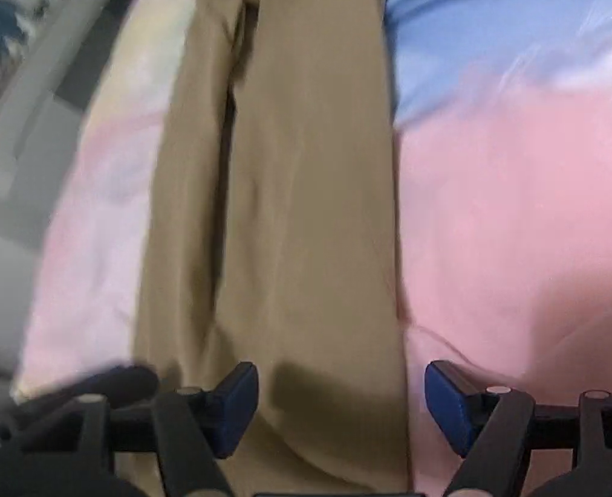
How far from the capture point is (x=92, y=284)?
328 mm

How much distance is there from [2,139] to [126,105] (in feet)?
2.976

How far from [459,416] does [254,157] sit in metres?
0.177

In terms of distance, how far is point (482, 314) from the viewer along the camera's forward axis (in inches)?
5.61

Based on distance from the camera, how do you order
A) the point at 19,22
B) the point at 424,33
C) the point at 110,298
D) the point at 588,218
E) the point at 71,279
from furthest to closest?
the point at 19,22 → the point at 71,279 → the point at 110,298 → the point at 424,33 → the point at 588,218

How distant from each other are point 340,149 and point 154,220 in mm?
139

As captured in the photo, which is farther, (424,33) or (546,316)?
(424,33)

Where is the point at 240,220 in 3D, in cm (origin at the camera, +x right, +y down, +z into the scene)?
(-3.3, -1.4, 22.6)

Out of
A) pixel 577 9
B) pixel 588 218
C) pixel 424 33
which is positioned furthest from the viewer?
pixel 424 33

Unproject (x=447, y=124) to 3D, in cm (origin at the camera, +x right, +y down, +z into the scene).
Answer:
(5.9, -5.3, 17.7)

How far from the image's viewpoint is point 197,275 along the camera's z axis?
0.228 meters

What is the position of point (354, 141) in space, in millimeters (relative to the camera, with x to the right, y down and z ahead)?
(21, -47, 194)

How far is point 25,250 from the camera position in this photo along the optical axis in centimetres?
132.2

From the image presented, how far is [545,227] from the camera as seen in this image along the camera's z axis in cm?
13.7

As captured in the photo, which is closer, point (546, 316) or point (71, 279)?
point (546, 316)

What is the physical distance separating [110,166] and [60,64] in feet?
3.804

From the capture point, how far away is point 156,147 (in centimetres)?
33.4

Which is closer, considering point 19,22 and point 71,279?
point 71,279

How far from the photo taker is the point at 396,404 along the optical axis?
14.9 cm

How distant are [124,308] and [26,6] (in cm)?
204.0

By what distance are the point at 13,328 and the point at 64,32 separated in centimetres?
101.7

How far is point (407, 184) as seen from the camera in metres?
0.178

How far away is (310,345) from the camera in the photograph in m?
0.170
